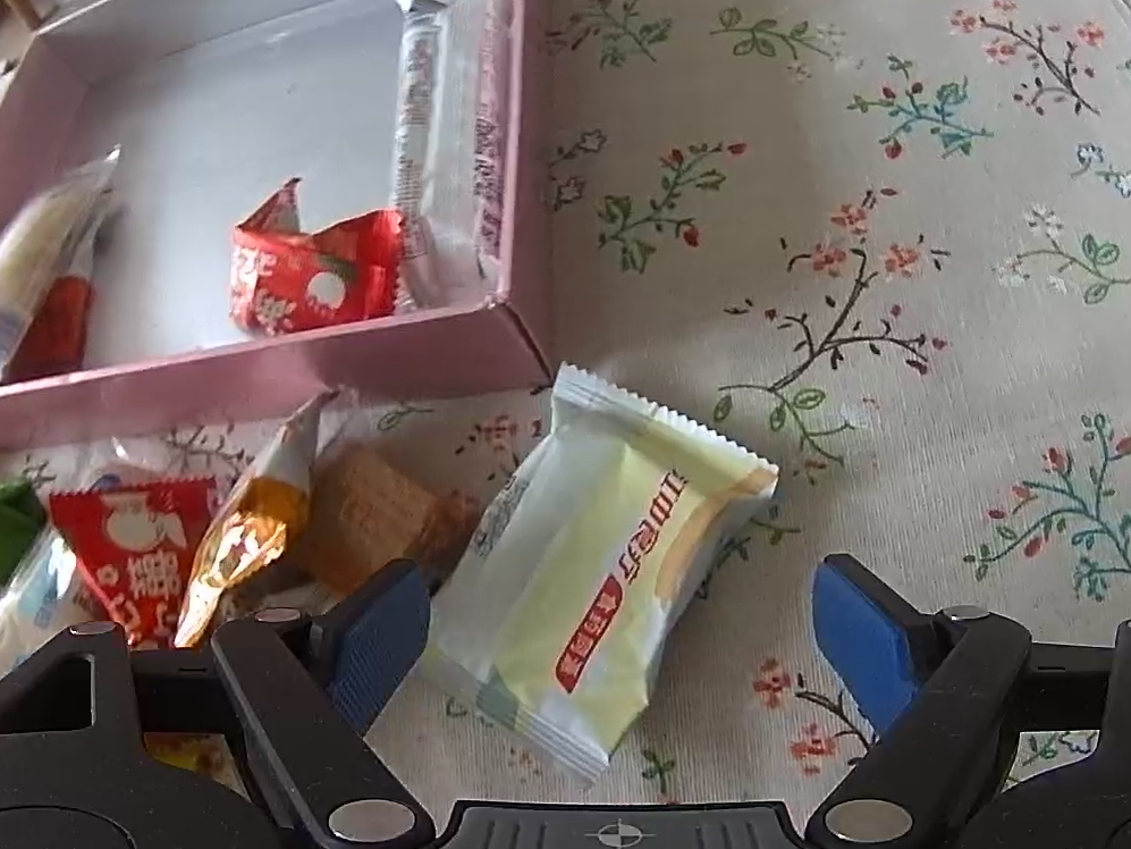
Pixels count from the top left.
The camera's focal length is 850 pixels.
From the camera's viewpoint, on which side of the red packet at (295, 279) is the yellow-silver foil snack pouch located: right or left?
right

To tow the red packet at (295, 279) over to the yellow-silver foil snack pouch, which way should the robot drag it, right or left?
right

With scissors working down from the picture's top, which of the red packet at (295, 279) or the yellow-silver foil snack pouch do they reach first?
the red packet

